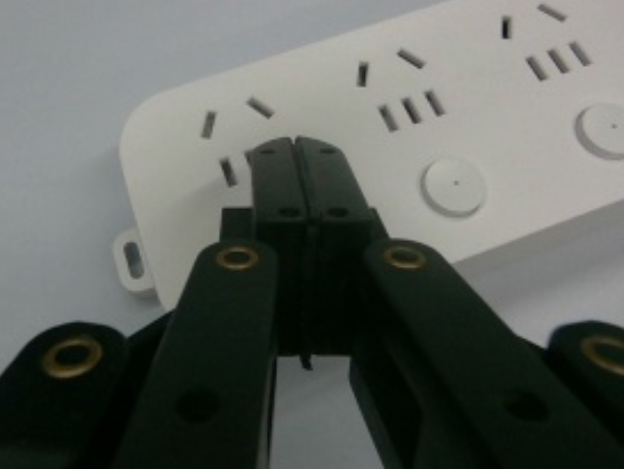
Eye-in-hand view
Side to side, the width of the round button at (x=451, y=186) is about 15mm.
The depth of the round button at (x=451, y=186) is 118mm.
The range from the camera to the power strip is 126mm.
